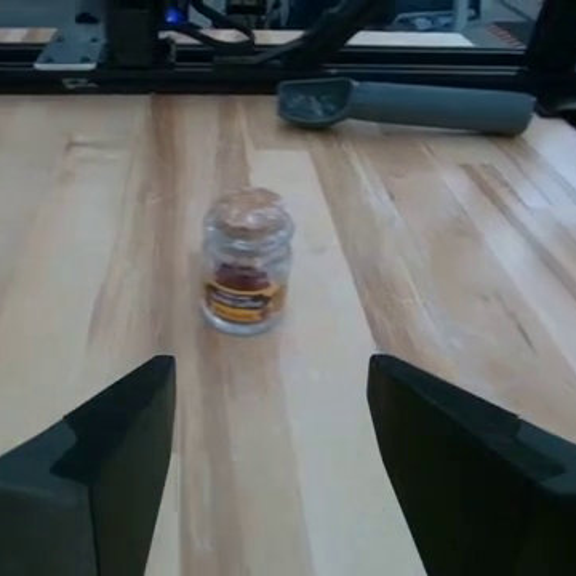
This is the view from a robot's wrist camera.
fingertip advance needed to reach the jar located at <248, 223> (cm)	11.6
